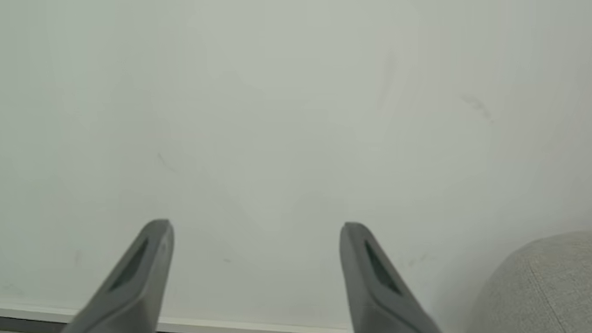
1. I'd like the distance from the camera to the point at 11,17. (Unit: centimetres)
approximately 58.5 centimeters
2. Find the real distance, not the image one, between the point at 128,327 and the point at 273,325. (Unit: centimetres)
approximately 68.1 centimeters
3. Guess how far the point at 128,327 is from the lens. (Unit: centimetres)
approximately 7.9 centimeters
